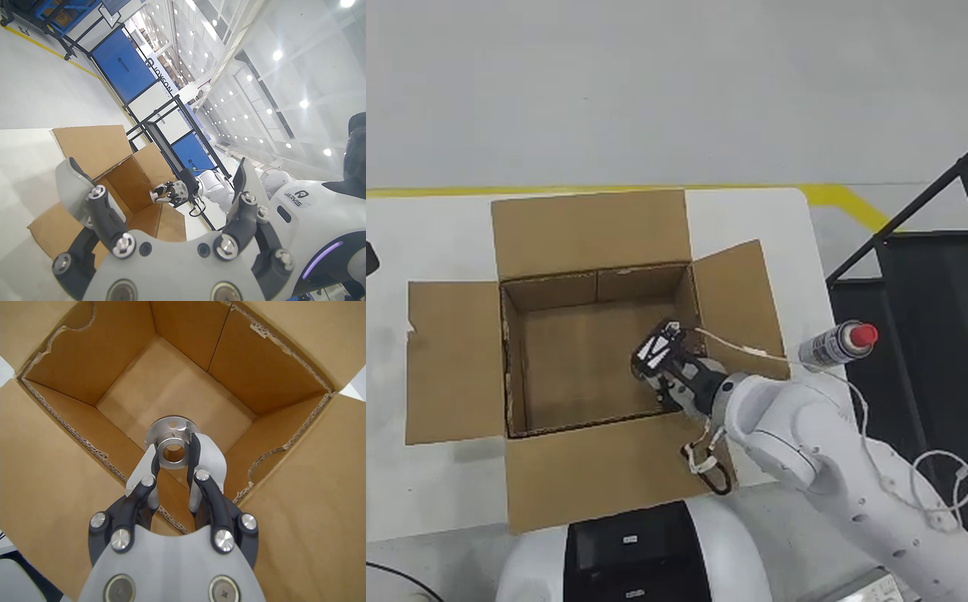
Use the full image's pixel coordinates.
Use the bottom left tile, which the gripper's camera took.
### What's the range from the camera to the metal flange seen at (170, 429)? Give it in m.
Approximately 0.13 m.

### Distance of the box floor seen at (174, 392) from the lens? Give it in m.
Maybe 0.29 m.

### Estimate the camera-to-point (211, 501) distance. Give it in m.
I'd say 0.07 m.

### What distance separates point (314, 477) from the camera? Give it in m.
About 0.12 m from the camera.

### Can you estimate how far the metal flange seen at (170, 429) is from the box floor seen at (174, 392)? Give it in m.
Close to 0.19 m.

